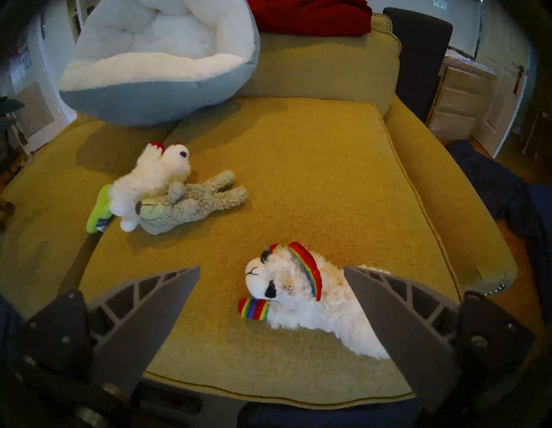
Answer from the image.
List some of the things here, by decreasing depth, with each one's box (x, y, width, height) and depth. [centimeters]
1. wooden drawer cabinet: [426, 57, 70, 84]; 127.9 cm
2. black chair: [383, 7, 70, 116]; 93.9 cm
3. red blanket: [248, 0, 124, 36]; 51.4 cm
4. grey pet bed: [59, 0, 200, 125]; 35.2 cm
5. green plush toy: [86, 184, 28, 50]; 32.7 cm
6. white plush lamb toy: [109, 142, 82, 90]; 30.8 cm
7. beige plush toy: [135, 171, 113, 64]; 27.0 cm
8. white plush lamb toy: [238, 242, 151, 117]; 17.5 cm

